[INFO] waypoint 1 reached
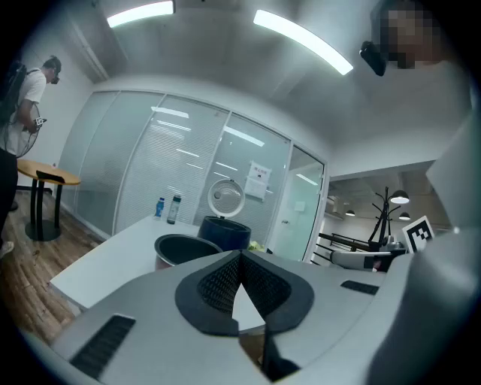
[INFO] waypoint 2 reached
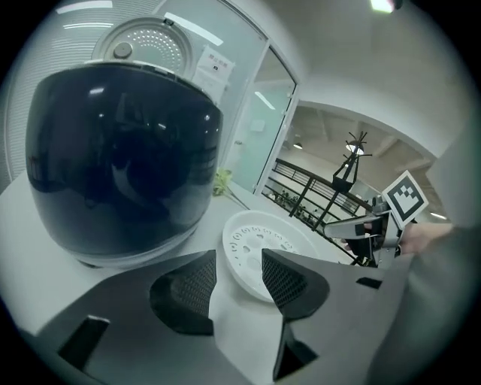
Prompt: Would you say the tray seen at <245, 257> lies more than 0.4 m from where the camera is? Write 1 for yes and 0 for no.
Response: 0

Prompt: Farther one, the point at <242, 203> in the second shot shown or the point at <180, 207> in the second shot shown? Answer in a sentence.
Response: I'd go with the point at <242, 203> in the second shot shown.

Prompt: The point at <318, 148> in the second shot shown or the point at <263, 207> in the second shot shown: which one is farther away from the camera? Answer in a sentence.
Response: The point at <318, 148> in the second shot shown, it's more distant.

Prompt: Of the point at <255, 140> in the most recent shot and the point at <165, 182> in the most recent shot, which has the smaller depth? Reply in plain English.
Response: Should be the point at <165, 182> in the most recent shot.

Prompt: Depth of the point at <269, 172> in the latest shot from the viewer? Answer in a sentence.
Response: I'd say 2.01 m.

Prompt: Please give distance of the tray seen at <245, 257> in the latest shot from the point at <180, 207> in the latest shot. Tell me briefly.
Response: roughly 0.16 m

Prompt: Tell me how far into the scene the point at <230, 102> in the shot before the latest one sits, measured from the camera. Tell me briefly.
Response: About 1.52 m from the camera.

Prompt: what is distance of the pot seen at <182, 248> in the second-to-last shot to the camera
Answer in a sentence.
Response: It's about 0.40 m away.

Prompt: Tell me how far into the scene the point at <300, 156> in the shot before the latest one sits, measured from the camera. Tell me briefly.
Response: Maybe 1.89 m.

